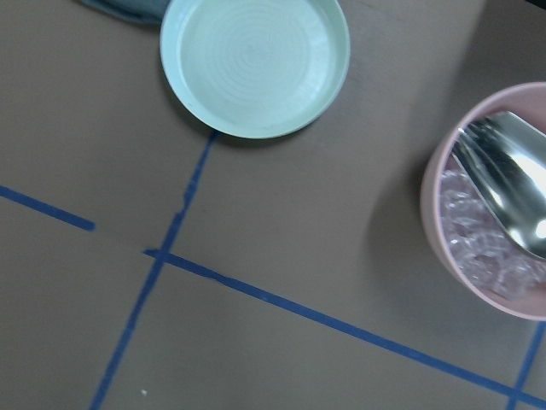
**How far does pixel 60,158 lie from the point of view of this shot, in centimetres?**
38.4 centimetres from the camera.

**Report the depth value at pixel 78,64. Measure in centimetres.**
I'd estimate 38.6 centimetres.

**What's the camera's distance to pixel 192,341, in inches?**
Its depth is about 15.5 inches.

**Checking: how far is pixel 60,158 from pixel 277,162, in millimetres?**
~213 millimetres

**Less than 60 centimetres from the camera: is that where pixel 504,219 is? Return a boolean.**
true

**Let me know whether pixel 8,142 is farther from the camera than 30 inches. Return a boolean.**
false

